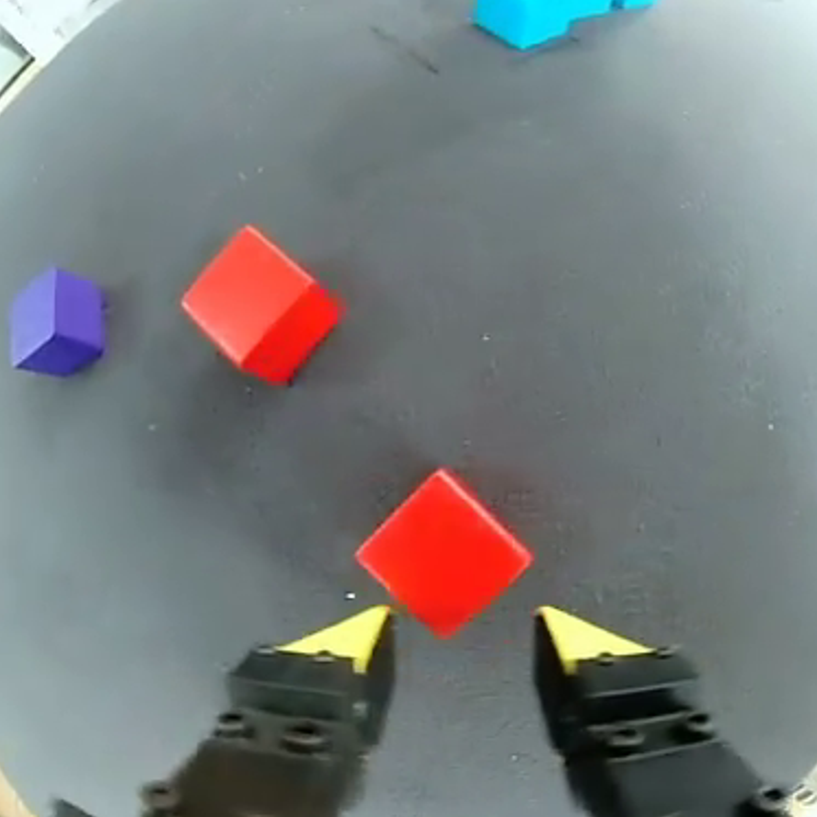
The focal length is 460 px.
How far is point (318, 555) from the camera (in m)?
0.13
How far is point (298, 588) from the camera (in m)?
0.13
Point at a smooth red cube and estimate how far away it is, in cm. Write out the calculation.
Position in the image: (439, 555)
Opposite edges: (397, 509), (489, 602)
Size in pixels = sqrt((489 - 397)**2 + (602 - 509)**2) = 131 px
Real size ~ 3.0 cm
Depth = focal length * real size / size in pixels = 460 * 3.0 / 131 = 10.5 cm
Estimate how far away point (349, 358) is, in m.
0.14
